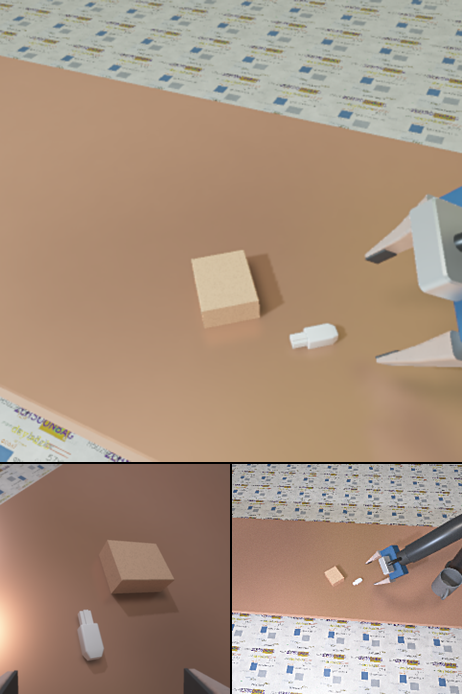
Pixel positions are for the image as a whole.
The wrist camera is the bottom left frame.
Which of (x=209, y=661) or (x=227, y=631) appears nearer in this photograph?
(x=209, y=661)

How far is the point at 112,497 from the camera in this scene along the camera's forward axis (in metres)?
0.366

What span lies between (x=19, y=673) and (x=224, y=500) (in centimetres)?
62.8

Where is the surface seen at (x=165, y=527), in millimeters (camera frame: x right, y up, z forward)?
(89, 92, 380)

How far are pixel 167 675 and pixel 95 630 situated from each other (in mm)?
89

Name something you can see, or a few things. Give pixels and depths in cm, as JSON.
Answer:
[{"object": "plug", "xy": [89, 636], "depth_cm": 18.6}, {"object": "box", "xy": [134, 567], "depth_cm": 23.9}]

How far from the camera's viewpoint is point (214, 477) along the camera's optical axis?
674 mm

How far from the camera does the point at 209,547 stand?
402 mm

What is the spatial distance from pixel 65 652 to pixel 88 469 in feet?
1.132

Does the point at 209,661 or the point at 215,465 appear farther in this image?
the point at 215,465

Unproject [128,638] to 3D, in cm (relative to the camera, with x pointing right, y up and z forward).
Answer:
(1.3, -6.2, 21.8)

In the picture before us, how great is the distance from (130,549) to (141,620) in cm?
8.5

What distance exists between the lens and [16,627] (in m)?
0.174

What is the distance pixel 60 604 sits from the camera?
0.205 m

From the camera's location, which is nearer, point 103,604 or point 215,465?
point 103,604

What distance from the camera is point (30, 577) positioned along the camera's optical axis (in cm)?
20.7

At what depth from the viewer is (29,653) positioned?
0.167 metres

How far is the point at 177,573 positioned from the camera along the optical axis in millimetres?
316
